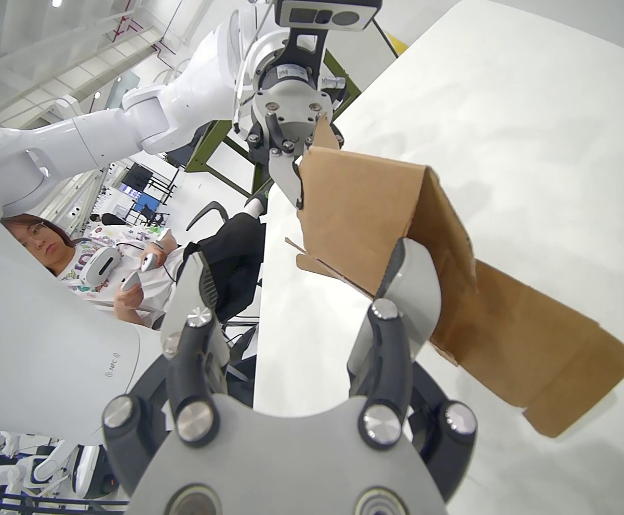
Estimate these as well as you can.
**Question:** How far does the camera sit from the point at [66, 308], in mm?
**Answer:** About 355 millimeters

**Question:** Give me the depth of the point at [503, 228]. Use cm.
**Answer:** About 23.9 centimeters

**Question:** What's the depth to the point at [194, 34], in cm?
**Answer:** About 481.9 centimeters

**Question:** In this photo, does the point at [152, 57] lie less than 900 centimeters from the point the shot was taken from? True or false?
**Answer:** True

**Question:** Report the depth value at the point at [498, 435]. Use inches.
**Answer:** About 7.3 inches

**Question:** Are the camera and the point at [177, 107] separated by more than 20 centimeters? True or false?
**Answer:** True

